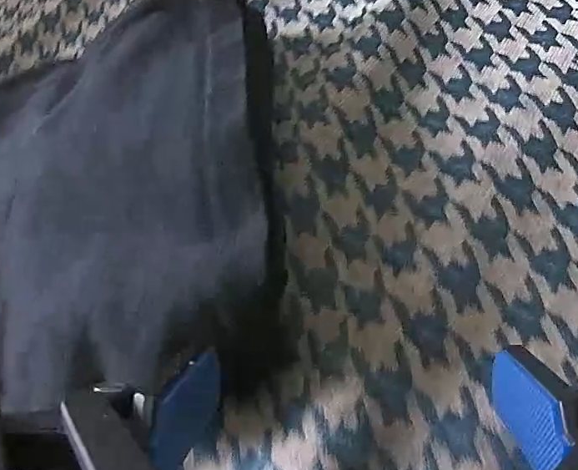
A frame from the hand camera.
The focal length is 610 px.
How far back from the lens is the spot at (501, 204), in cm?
Maybe 21.0 centimeters.
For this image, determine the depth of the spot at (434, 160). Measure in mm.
The camera is 231 millimeters from the spot at (434, 160).
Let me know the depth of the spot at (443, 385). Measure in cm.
About 18.0 centimeters.
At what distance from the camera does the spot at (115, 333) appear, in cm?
About 20.1 centimeters from the camera.
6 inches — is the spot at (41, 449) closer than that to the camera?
yes
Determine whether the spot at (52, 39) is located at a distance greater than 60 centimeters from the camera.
no
